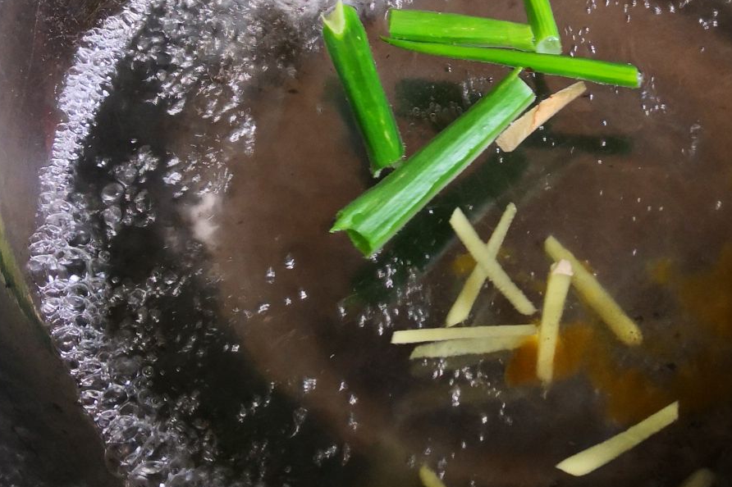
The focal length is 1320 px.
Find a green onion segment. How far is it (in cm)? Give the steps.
Location: (432, 168)
Endpoints: (349, 238), (526, 85)
Size in the image = sqrt((526 - 349)**2 + (238 - 85)**2) = 234 px
Actual size ~ 4.8 cm
Depth = focal length * actual size / size in the image = 1320 * 4.8 / 234 = 27.1 cm
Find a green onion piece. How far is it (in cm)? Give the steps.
Location: (532, 62)
Endpoints: (389, 39), (637, 79)
Size in the image = sqrt((637 - 389)**2 + (79 - 39)**2) = 251 px
Actual size ~ 5.5 cm
Depth = focal length * actual size / size in the image = 1320 * 5.5 / 251 = 28.9 cm
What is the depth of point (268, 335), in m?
0.259
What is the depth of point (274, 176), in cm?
27.7
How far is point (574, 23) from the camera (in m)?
0.300
